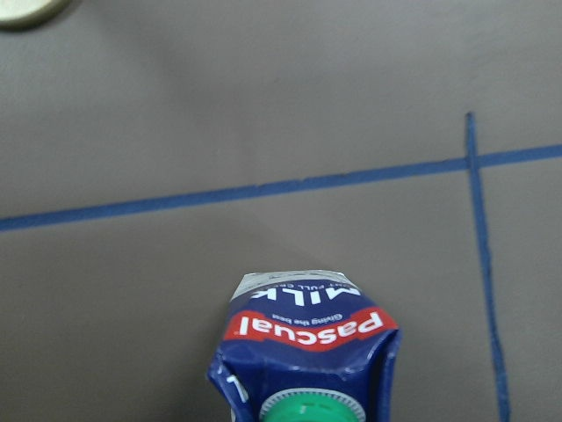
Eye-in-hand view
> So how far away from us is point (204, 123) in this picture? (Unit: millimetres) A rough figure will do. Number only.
309
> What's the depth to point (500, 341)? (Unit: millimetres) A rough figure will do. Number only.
311
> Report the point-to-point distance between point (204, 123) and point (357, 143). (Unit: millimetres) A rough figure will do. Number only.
117
